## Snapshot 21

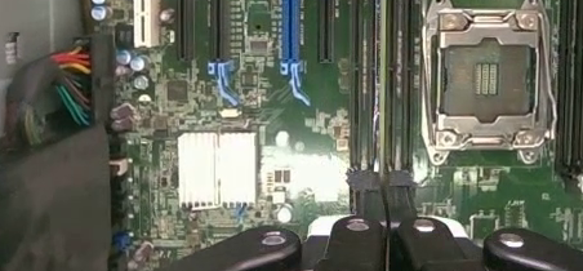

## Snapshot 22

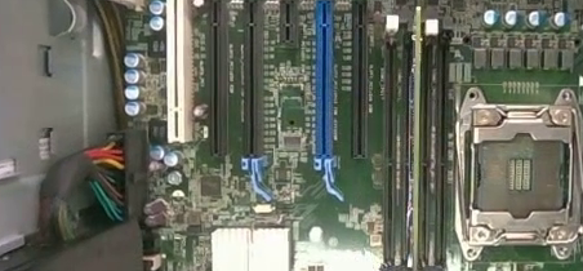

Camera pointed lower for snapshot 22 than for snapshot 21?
no
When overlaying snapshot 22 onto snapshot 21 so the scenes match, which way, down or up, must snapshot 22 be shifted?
up
